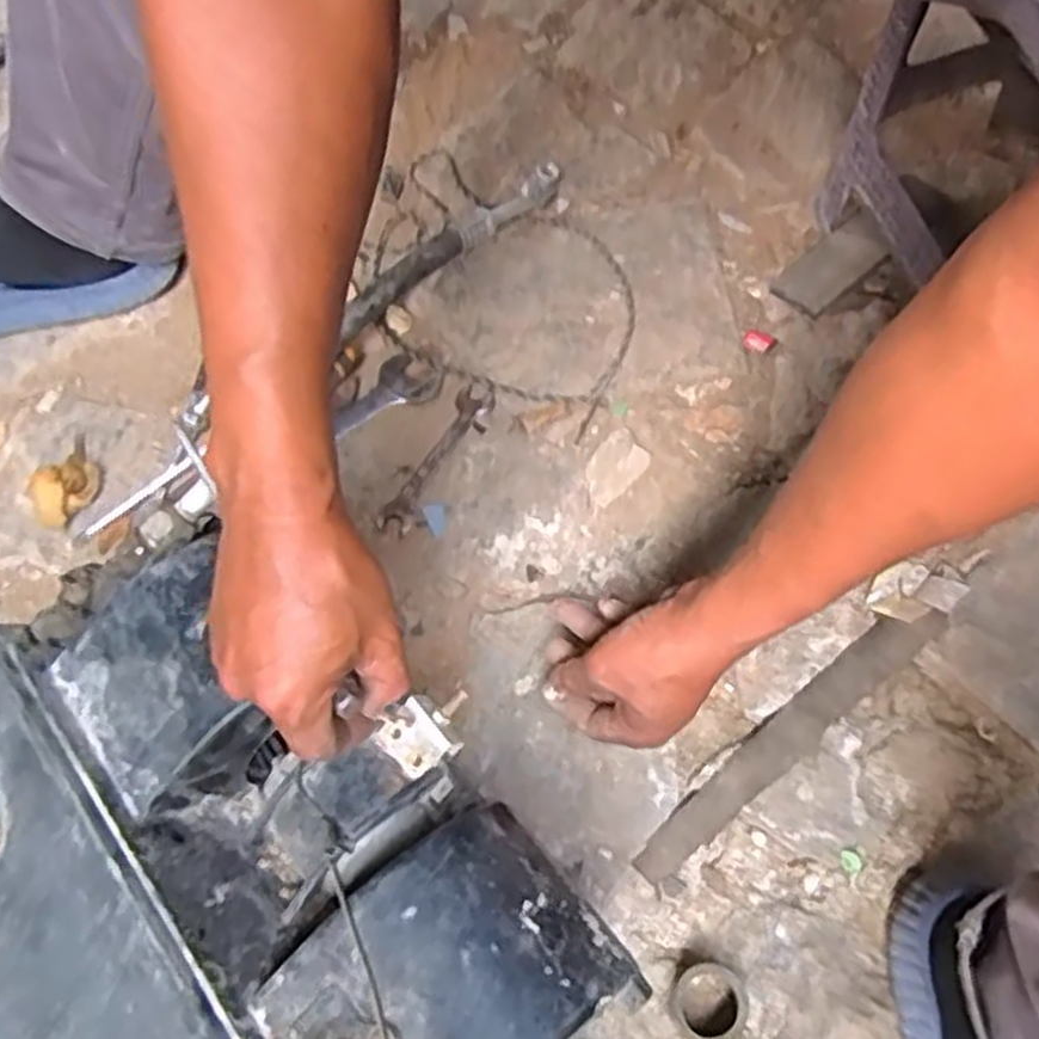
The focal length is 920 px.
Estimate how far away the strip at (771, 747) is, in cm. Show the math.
Edge pixels: (641, 876), (936, 611)
Actual size across the line of sight ≈ 25.8 cm
Apparent size = sqrt((936 - 641)^2 + (876 - 611)^2) = 397 px
Distance = focal length * actual size / apparent size = 920 * 25.8 / 397 = 59.8 cm
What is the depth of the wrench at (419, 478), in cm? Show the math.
Edge pixels: (488, 388), (391, 534)
Actual size across the line of sight ≈ 13.8 cm
Apparent size = sqrt((488 - 391)^2 + (534 - 388)^2) = 175 px
Distance = focal length * actual size / apparent size = 920 * 13.8 / 175 = 72.5 cm
